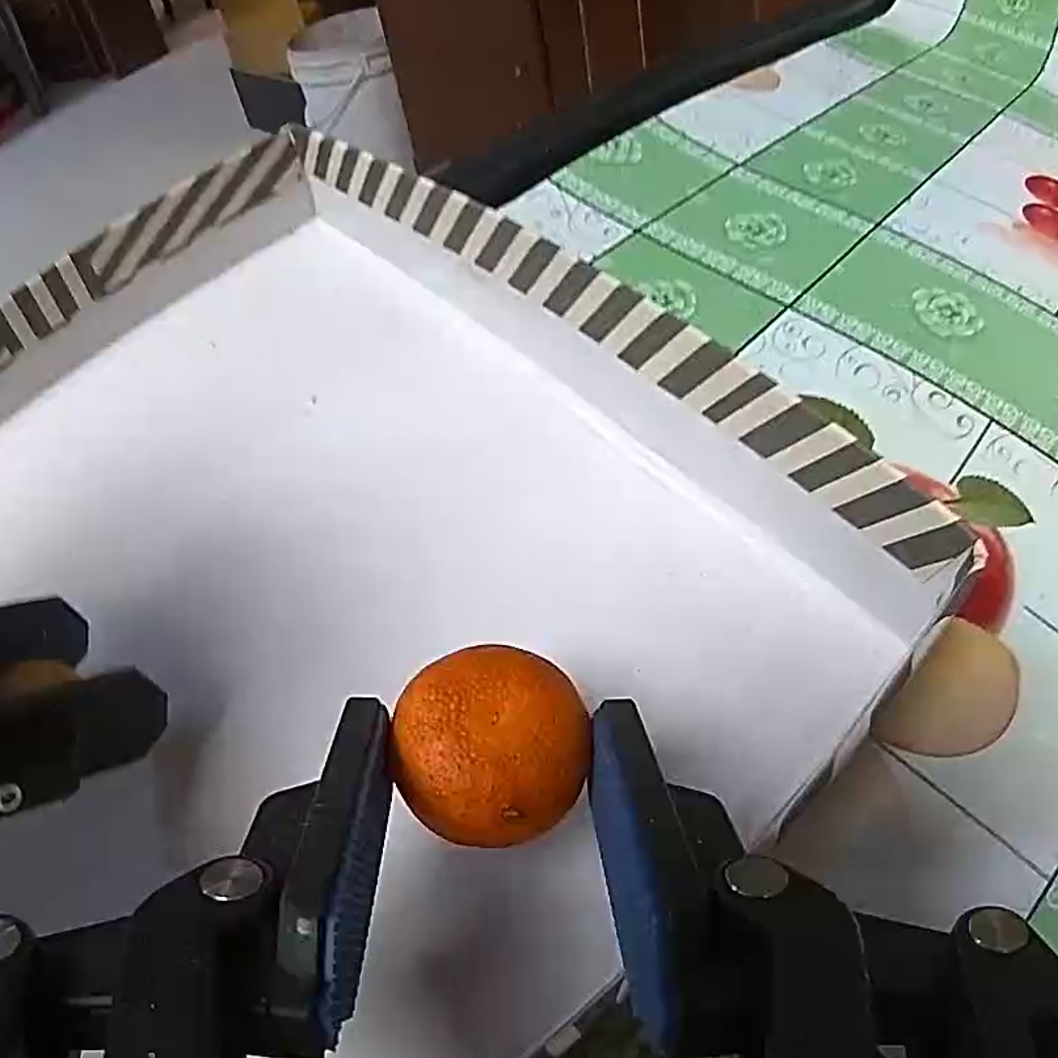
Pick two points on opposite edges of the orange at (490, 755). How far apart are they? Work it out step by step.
Physical size ≈ 3.1 cm
Edges: (490, 645), (490, 846)
Size in pixels = 846 - 645 = 201 px
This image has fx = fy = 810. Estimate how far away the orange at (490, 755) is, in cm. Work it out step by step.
Distance from the camera = focal length · physical size / size in pixels = 810 · 3.1 / 201 = 12.5 cm
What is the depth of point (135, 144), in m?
2.327
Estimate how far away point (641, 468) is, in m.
0.183
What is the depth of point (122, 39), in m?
2.846
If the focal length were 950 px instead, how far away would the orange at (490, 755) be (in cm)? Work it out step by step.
Distance from the camera = focal length · physical size / size in pixels = 950 · 3.1 / 201 = 14.7 cm
